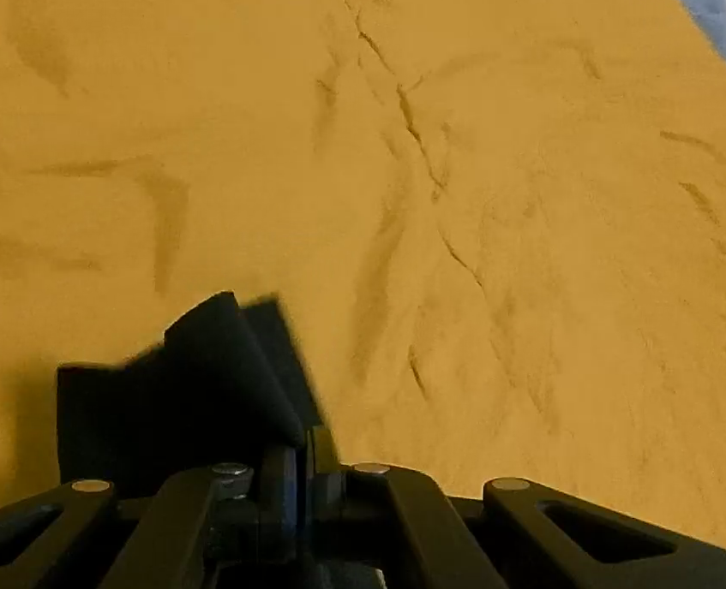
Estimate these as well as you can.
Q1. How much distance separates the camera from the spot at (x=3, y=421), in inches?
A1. approx. 7.6 inches

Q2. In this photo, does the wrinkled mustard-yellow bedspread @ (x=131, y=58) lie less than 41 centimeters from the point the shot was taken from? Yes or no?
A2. yes

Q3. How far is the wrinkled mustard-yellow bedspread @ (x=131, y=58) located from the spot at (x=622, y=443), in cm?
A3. approx. 53.3 centimeters

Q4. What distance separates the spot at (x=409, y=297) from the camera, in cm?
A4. approx. 36.4 centimeters

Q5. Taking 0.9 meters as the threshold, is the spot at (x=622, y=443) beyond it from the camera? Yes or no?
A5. no

